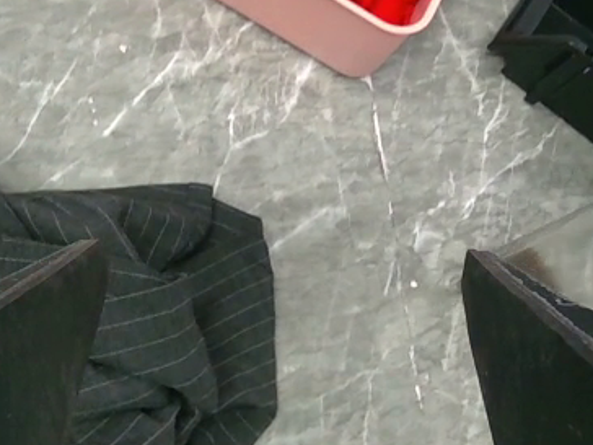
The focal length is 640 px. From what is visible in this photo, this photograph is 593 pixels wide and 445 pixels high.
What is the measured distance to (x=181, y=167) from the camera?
1.385 feet

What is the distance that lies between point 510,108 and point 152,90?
11.09 inches

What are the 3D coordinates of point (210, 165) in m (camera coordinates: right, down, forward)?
(-0.057, -0.039, 0.428)

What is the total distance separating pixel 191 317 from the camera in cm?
31.6

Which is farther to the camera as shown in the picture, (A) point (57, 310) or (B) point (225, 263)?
(B) point (225, 263)

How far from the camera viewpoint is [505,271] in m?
0.124

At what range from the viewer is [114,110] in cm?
42.1

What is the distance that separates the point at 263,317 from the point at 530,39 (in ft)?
0.930

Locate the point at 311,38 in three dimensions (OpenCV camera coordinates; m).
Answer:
(0.011, -0.130, 0.445)

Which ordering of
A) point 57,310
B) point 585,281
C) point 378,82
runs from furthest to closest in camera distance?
point 378,82
point 585,281
point 57,310

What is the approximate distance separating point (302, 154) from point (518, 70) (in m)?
0.195

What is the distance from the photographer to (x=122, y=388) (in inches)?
11.24

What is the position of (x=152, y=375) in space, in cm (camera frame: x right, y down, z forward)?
(-6.5, 6.9, 29.3)

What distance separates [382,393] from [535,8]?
1.050ft

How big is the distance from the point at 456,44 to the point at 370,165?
140 mm

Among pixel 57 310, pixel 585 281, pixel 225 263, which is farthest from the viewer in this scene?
pixel 225 263

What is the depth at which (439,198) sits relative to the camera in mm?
467

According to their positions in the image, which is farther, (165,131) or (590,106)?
(590,106)

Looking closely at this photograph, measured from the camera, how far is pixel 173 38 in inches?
17.60

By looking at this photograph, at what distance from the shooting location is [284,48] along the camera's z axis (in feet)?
1.535

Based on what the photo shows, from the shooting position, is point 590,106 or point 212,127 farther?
point 590,106

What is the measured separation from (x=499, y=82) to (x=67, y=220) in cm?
35.7

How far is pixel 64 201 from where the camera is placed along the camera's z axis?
332 millimetres
